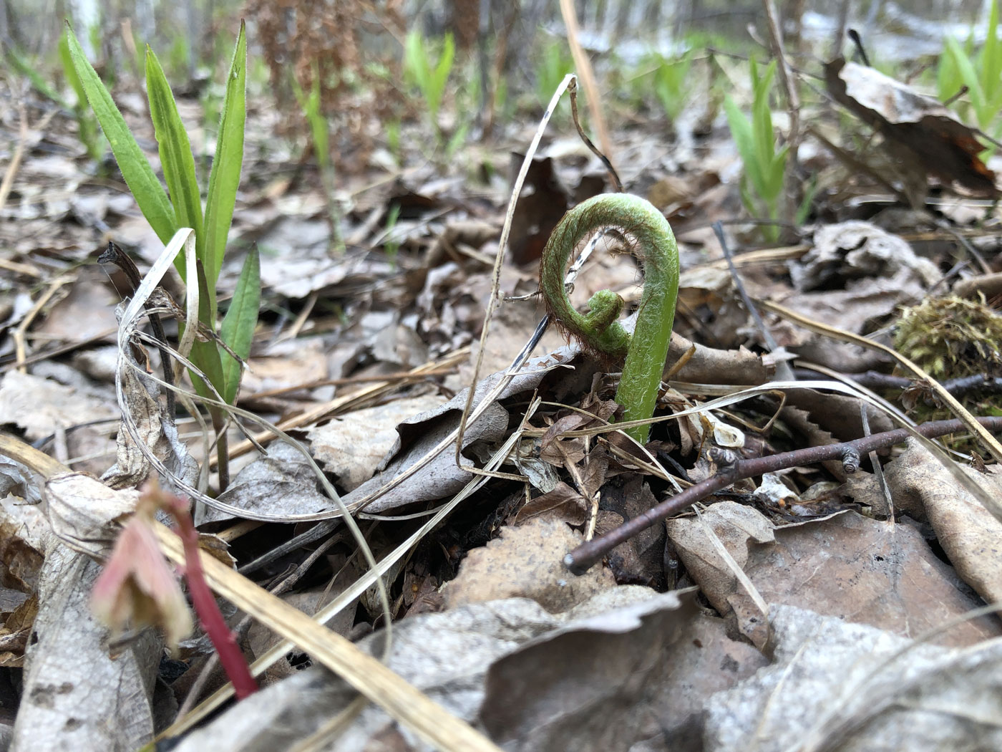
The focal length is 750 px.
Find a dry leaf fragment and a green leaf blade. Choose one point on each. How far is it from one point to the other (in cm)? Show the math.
Dry leaf fragment: at (827, 571), depth ≈ 14.2 cm
Green leaf blade: at (225, 165), depth ≈ 16.3 cm
Offset in the image plane ≈ 14.6 cm
Depth offset = 16.3 − 14.2 = 2.1 cm
Straight-line distance = √(offset in the image plane² + depth offset²) = √(14.6² + 2.1²) = 14.8 cm
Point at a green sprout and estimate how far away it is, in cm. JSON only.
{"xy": [190, 212], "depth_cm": 16.6}
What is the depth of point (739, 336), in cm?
21.6
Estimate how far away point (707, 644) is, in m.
0.128
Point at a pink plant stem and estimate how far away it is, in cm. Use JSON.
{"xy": [212, 606], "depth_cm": 11.2}
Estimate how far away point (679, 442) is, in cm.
17.4
